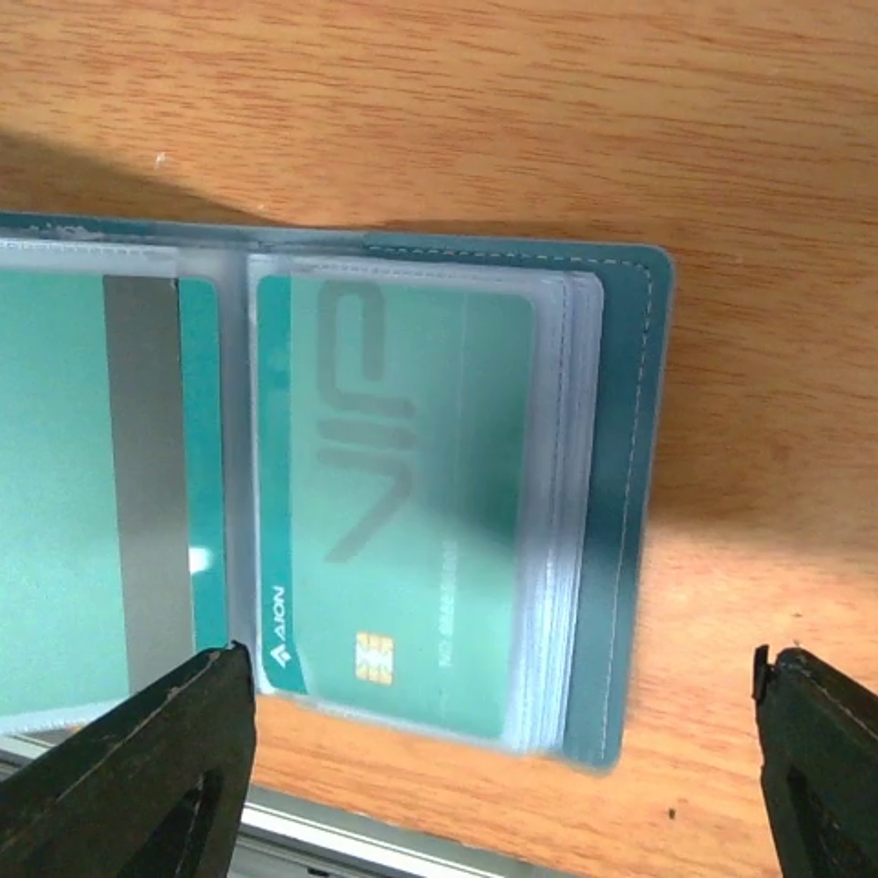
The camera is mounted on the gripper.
Query: If this photo were printed on thin paper and held up to a light, would the thin credit card seen at 72,394 look to the left or right of the teal credit card seen at 392,385 when seen from the front?
Result: left
Query: Cropping away the half of the image without the thin credit card seen at 72,394, which half would be kept, left or right?
Result: left
